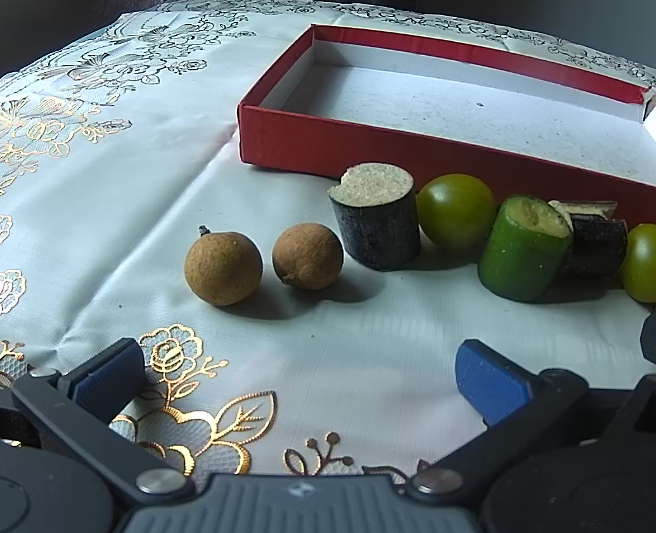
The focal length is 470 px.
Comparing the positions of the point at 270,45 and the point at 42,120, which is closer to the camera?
the point at 42,120

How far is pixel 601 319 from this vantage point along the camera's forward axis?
0.178m

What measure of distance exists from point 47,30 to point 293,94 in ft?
2.039

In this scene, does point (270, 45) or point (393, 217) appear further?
point (270, 45)

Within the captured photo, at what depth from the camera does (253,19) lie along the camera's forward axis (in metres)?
0.486

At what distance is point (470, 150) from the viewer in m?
0.208

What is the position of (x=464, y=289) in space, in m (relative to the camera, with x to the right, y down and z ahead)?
(0.056, 0.010, 0.189)

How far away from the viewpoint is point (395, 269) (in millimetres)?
196

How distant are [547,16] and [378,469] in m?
1.267

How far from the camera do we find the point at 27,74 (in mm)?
360

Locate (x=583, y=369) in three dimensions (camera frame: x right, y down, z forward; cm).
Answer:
(9.7, 4.0, 15.8)

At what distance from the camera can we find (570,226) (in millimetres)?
176

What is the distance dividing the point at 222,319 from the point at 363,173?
0.276ft

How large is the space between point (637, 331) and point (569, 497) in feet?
0.515

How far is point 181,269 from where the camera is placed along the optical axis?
185 millimetres

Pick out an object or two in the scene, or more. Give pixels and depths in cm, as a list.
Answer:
- shallow red box [276,135]: 22.7 cm

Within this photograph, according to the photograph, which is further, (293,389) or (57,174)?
(57,174)

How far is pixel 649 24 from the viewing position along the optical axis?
849 mm
